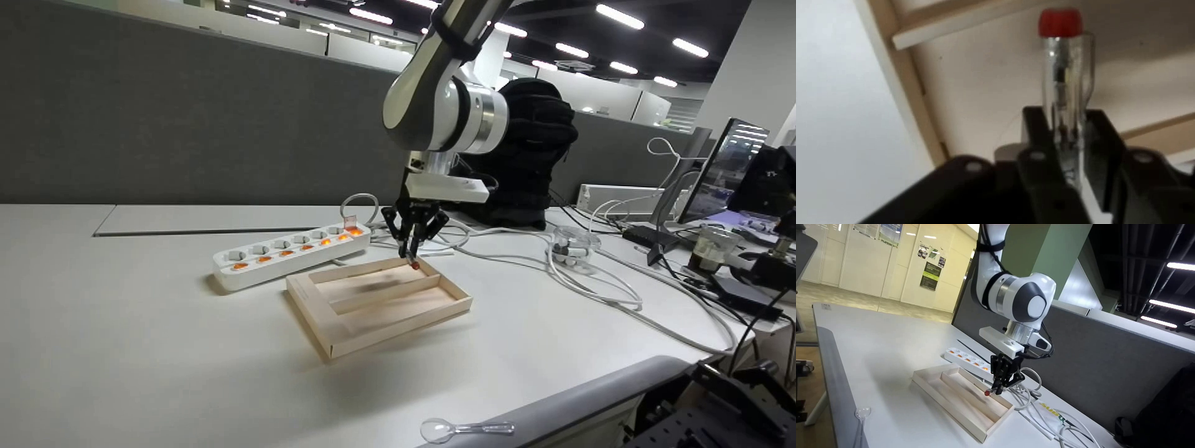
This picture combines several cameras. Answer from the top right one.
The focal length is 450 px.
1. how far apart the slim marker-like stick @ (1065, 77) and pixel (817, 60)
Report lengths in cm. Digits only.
12.4
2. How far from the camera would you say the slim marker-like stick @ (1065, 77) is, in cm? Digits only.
16.1
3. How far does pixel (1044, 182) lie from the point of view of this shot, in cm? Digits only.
11.7
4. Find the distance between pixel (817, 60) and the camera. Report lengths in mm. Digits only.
214
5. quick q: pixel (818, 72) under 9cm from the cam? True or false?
false
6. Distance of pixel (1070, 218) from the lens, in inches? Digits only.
3.7
